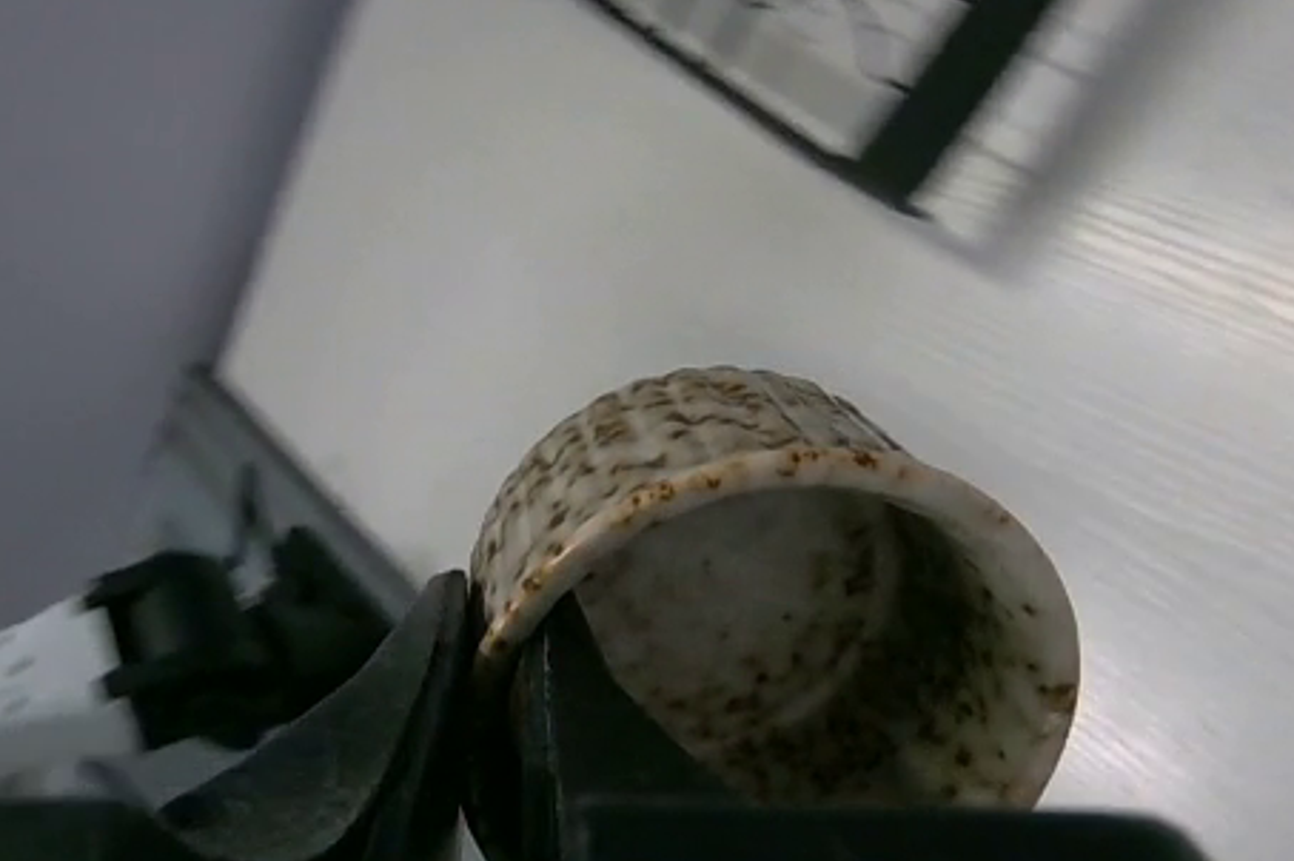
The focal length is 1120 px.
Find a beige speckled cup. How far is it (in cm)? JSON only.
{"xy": [839, 622], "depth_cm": 16.5}
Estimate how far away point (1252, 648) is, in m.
0.326
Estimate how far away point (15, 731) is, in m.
0.480
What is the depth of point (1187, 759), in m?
0.334
